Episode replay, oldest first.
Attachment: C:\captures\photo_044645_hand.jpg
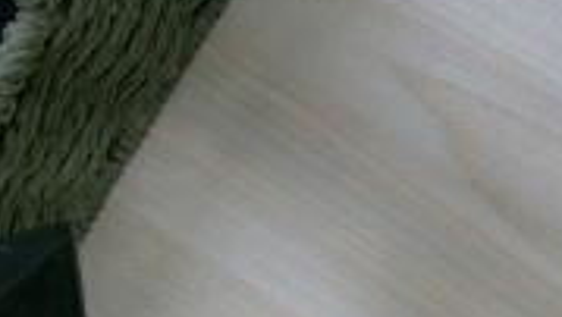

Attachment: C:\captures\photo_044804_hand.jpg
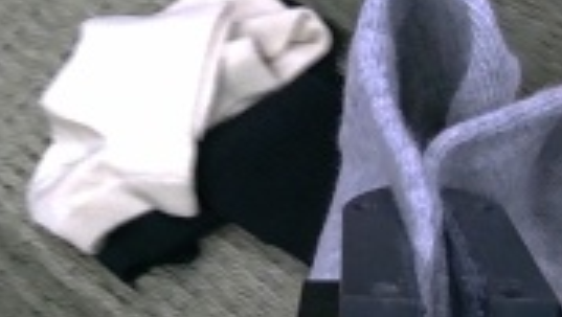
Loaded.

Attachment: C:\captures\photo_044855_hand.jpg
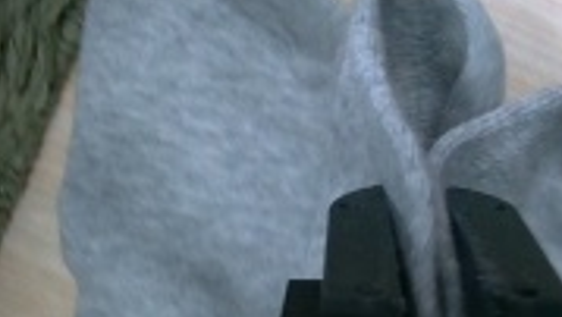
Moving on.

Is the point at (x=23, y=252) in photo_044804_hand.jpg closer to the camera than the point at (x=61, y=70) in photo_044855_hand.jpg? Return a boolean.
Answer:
False
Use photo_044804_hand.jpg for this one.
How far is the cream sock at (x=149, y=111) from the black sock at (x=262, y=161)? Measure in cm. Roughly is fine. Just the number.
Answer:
5
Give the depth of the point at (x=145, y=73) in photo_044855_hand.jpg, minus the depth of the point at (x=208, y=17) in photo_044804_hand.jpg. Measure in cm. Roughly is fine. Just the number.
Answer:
-16
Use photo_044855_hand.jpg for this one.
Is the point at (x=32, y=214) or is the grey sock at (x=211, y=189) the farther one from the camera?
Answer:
point at (x=32, y=214)
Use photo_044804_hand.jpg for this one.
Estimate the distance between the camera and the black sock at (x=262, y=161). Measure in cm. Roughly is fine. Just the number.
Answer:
29
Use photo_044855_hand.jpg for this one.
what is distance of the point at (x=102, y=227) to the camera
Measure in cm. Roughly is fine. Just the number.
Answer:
15
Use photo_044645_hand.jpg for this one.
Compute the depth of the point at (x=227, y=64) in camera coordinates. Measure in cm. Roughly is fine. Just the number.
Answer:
19
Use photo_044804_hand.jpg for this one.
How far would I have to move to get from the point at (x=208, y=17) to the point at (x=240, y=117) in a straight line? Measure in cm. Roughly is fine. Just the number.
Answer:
4
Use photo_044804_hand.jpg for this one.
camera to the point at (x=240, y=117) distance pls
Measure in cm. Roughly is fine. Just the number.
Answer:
29
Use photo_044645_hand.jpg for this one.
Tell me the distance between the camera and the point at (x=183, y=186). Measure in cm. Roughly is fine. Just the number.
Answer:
19
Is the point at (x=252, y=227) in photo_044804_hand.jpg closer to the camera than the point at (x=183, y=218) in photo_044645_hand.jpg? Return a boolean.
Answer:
False
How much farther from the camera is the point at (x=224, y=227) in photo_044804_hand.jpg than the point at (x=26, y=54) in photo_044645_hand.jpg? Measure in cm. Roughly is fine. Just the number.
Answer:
20
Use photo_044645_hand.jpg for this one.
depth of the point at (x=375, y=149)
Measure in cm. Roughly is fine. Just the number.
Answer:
18
